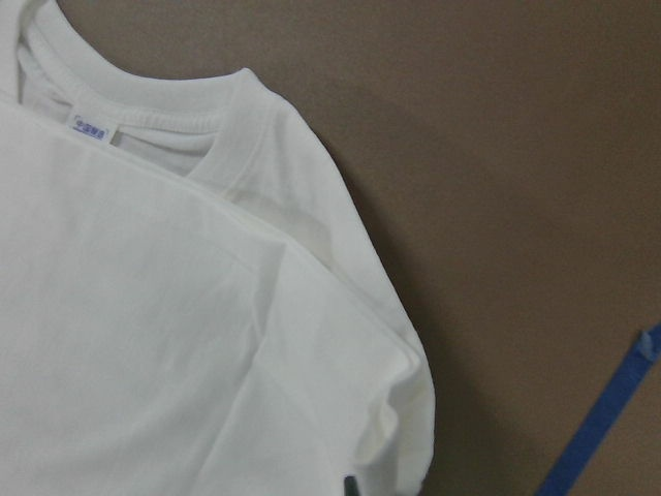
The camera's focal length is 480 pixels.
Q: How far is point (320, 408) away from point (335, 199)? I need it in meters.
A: 0.094
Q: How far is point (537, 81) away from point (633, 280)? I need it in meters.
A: 0.093
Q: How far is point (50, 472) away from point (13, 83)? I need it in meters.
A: 0.218
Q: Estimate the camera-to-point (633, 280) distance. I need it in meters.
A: 0.195
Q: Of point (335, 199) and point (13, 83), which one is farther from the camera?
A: point (13, 83)
